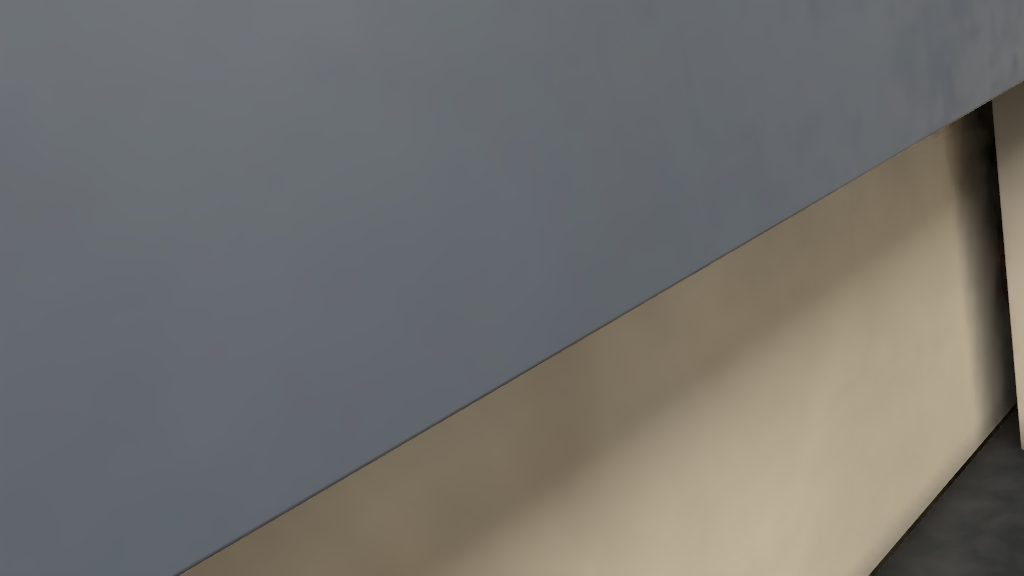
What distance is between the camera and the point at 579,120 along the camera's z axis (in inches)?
11.48

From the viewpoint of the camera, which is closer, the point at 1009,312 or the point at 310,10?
the point at 310,10

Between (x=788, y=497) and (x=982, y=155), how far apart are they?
530 millimetres

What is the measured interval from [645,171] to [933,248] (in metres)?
0.74

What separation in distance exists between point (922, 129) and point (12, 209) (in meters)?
0.45

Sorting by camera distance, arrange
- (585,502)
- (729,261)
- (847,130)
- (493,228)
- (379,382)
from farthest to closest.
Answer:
(729,261) > (585,502) > (847,130) > (493,228) > (379,382)

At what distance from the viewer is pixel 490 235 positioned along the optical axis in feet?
0.88

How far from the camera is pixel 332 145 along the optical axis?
0.23 meters

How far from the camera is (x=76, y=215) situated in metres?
0.19

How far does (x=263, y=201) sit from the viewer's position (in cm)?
22.0

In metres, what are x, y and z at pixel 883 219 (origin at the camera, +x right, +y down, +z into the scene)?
(0.389, -0.072, 0.844)

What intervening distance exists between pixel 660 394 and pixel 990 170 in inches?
25.55

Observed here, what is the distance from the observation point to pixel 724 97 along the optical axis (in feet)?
1.13

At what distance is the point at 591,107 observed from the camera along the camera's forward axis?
295mm

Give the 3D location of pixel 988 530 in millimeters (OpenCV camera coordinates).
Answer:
(532, 271, 900)

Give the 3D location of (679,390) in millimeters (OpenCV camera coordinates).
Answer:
(135, 83, 651)

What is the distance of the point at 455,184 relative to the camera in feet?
0.85

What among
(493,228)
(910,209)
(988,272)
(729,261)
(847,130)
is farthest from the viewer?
(988,272)

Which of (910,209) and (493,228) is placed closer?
(493,228)

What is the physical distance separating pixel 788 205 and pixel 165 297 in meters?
0.28

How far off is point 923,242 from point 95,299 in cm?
90.7

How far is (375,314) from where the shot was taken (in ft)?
0.80
